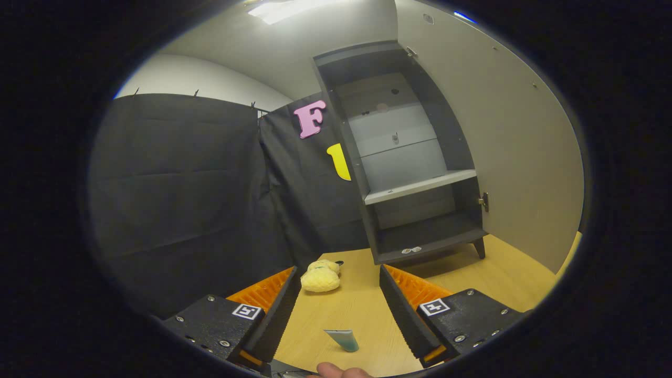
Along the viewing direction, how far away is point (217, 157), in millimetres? Approximately 803 mm.
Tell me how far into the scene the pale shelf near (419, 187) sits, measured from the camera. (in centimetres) Approximately 39.6 cm.
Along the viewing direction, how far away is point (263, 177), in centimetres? Approximately 102.4 cm.
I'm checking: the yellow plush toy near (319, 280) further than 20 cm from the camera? Yes.
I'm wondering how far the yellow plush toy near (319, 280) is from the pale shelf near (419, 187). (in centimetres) Approximately 42.0 cm.
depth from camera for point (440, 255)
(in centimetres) Approximately 53.0 cm.
